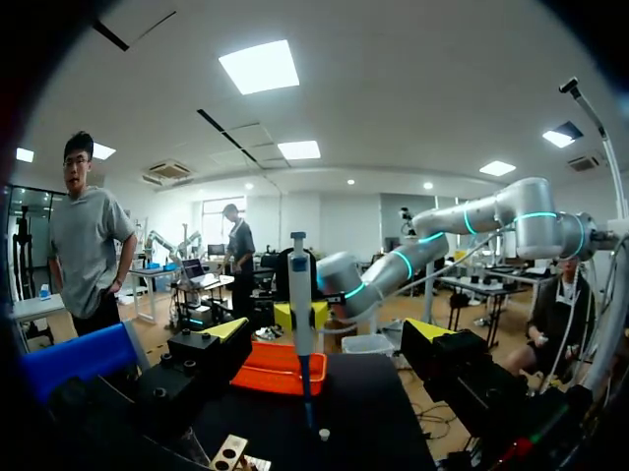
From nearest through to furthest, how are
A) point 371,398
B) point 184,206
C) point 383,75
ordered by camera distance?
point 371,398, point 383,75, point 184,206

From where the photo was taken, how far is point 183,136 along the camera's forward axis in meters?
2.223

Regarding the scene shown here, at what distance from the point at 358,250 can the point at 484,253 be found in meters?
3.249

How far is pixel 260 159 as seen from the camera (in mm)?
3457

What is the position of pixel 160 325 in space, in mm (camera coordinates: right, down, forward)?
(-2181, 1226, 2142)

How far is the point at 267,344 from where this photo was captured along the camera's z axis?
58.5cm

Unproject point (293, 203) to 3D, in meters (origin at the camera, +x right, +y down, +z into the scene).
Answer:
(-0.536, -0.842, 5.369)

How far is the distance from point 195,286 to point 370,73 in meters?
2.567

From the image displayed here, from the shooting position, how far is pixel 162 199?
14.432 feet

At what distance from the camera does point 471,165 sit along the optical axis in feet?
9.822

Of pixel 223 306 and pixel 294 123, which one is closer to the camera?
pixel 223 306

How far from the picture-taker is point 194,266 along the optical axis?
6.846ft

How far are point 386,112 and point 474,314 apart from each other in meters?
3.410

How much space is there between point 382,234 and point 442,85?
13.803ft

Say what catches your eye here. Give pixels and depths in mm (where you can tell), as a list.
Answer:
- stopper (324, 432)
- orange tray (281, 368): 570 mm
- pipette (300, 299): 211 mm

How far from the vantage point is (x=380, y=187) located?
4747 millimetres

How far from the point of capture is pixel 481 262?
3447mm

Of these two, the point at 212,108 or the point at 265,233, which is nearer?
the point at 212,108
